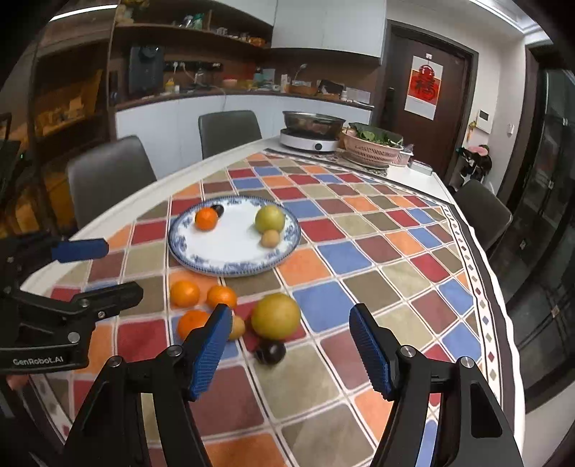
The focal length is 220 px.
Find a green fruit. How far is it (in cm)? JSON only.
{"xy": [276, 315], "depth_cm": 20.5}
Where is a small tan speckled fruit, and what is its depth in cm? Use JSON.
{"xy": [238, 326], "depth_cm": 21.2}
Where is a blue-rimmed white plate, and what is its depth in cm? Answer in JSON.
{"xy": [230, 250], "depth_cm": 32.8}
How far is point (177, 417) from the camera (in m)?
0.044
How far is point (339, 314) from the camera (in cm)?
26.1
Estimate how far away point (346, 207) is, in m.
0.484
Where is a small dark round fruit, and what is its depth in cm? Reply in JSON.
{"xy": [270, 352], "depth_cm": 19.0}
